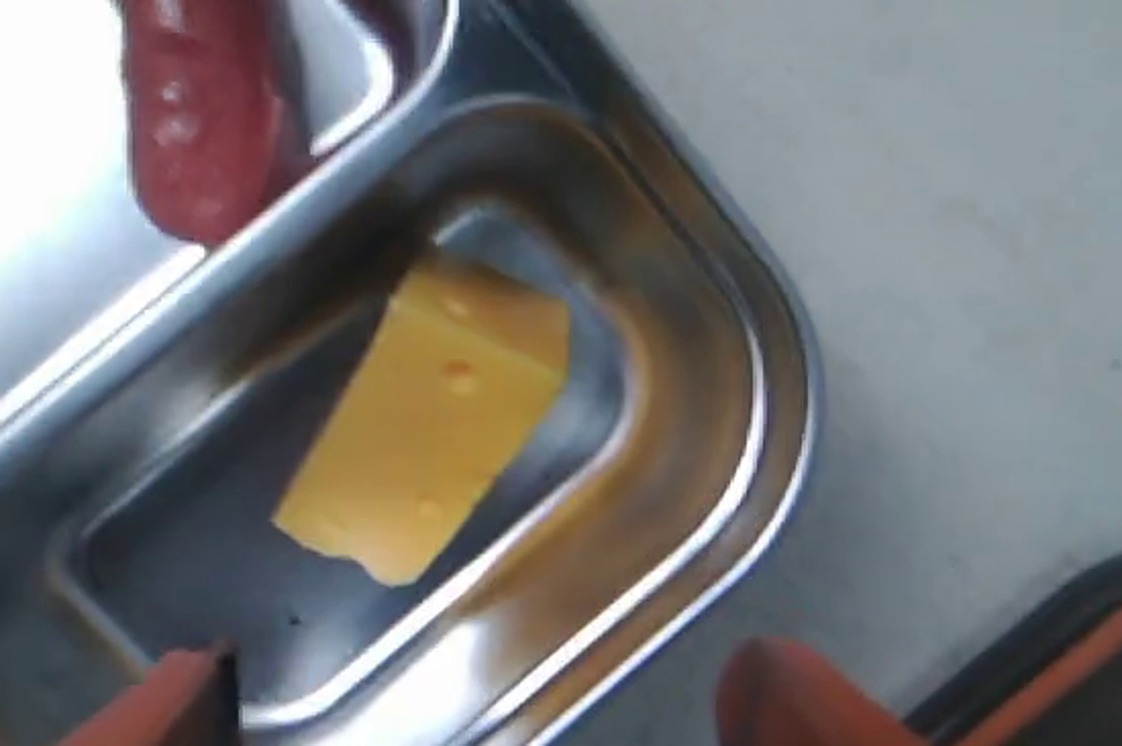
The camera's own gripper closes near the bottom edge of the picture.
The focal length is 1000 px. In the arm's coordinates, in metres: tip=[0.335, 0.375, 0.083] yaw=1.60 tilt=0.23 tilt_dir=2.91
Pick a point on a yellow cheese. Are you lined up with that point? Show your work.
Yellow cheese: pixel (460, 376)
Where the gripper would land: (463, 537)
Offset right in the picture ≈ -0.003 m
Offset up in the picture ≈ 0.037 m
Picture right, in the arm's axes = (cos(yaw), sin(yaw)) = (cos(1.60), sin(1.60)) = (-0.029, 1.000)
Picture up, in the arm's axes = (-sin(yaw), cos(yaw)) = (-1.000, -0.029)
Move = offset right × picture right + offset up × picture up = -0.003 × (-0.029, 1.000) + 0.037 × (-1.000, -0.029) = (-0.037, -0.004) m
Target = tip + move = (0.335, 0.375) + (-0.037, -0.004) = (0.298, 0.371) m
Length of the move = √((-0.037)² + (-0.004)²) = 0.037 m
Lined up (within 0.02 m)? 0.037 ≥ 0.02, so no
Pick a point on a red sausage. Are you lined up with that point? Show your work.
Red sausage: pixel (215, 137)
Where the gripper would land: (463, 537)
Offset right in the picture ≈ -0.047 m
Offset up in the picture ≈ 0.077 m
Picture right, in the arm's axes = (cos(yaw), sin(yaw)) = (cos(1.60), sin(1.60)) = (-0.029, 1.000)
Picture up, in the arm's axes = (-sin(yaw), cos(yaw)) = (-1.000, -0.029)
Move = offset right × picture right + offset up × picture up = -0.047 × (-0.029, 1.000) + 0.077 × (-1.000, -0.029) = (-0.076, -0.049) m
Target = tip + move = (0.335, 0.375) + (-0.076, -0.049) = (0.259, 0.326) m
Length of the move = √((-0.076)² + (-0.049)²) = 0.090 m
Lined up (within 0.02 m)? 0.090 ≥ 0.02, so no
